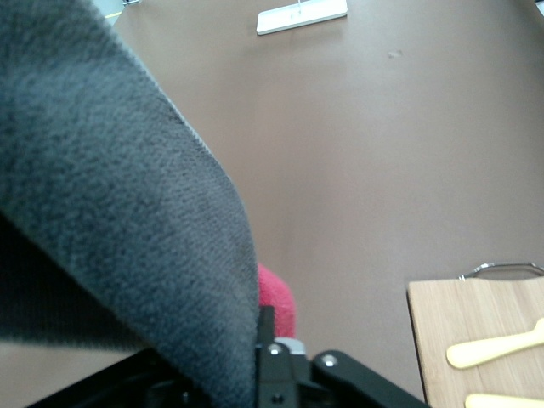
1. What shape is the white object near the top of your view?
It's a long, thin rectangle.
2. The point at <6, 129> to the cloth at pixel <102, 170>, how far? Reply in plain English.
distance from the point at <6, 129> to the cloth at pixel <102, 170> is roughly 0.8in
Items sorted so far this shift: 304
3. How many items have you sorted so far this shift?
304 items
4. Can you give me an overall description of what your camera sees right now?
I'm looking down at a plain brownish surface, with a large piece of grey-blue fabric filling much of the left side and something bright pink peeking out beside it. In the lower right there's a wooden board with a metal handle and pale utensils lying on it. Black gripper parts show along the bottom edge, and a white flat object sits near the top.
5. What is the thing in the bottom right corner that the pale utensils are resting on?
It's a wooden board with a metal handle.
